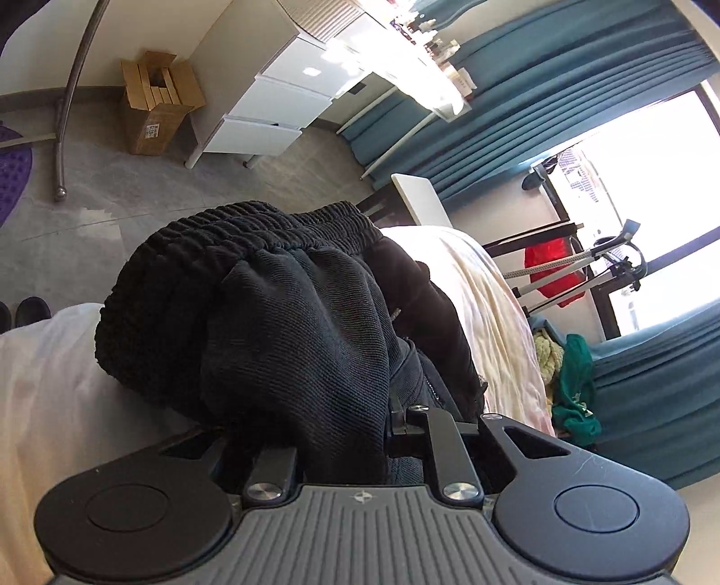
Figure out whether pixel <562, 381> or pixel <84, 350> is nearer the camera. Pixel <84, 350>.
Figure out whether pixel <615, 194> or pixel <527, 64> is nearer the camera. Pixel <527, 64>.
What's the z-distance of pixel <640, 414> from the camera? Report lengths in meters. 1.5m.
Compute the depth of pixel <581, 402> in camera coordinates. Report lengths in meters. 1.6m.
